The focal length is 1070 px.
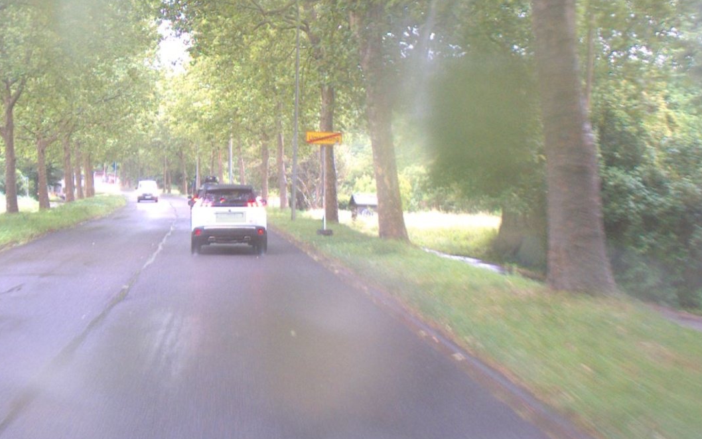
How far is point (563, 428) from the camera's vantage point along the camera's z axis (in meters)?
7.26

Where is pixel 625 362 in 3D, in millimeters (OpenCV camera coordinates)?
(2131, 1057, 8601)

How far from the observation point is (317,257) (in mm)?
23057

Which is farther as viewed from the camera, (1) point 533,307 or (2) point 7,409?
(1) point 533,307

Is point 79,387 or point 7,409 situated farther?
point 79,387

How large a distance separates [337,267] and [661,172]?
1078 cm

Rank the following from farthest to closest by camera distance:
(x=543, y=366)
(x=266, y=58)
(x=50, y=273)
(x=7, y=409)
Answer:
(x=266, y=58)
(x=50, y=273)
(x=543, y=366)
(x=7, y=409)

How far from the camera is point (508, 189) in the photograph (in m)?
37.2

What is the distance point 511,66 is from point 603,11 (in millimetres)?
4997

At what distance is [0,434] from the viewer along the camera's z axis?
6.56 meters

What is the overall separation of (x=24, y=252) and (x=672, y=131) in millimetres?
17388

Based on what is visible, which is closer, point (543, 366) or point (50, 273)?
point (543, 366)

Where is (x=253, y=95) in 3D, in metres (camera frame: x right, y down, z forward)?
(-5.30, -6.34, 57.44)

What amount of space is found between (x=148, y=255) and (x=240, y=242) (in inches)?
82.0

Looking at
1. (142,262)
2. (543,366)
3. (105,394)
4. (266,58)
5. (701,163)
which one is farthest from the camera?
(266,58)

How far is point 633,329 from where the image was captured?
431 inches

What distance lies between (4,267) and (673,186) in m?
14.6

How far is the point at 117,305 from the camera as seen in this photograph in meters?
13.9

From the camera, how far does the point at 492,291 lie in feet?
46.6

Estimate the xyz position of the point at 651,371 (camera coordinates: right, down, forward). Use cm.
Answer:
(221, 106, 815)

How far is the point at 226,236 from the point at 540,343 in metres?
14.5

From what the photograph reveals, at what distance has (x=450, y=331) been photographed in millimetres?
11395

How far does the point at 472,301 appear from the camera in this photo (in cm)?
1303
